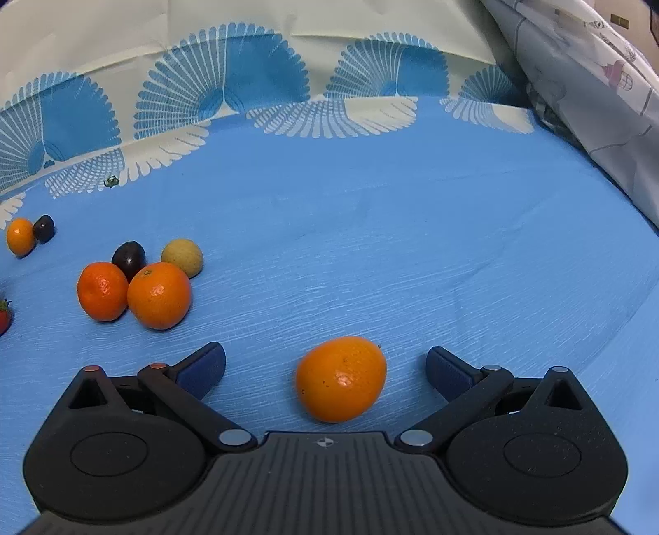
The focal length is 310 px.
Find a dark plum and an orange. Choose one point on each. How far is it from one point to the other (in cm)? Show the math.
Dark plum: pixel (129, 258), depth ≈ 17.8 cm
Orange: pixel (341, 379), depth ≈ 11.3 cm
Offset across the image ≈ 14.8 cm
Depth offset = 17.8 - 11.3 = 6.5 cm
Distance = √(offset across the image² + depth offset²) = √(14.8² + 6.5²) = 16.2 cm
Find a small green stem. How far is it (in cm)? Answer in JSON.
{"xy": [111, 181], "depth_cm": 27.8}
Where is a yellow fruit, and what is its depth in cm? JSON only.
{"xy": [183, 257], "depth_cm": 17.7}
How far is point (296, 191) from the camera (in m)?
0.252
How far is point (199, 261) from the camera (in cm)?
18.3
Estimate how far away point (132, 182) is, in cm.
27.5
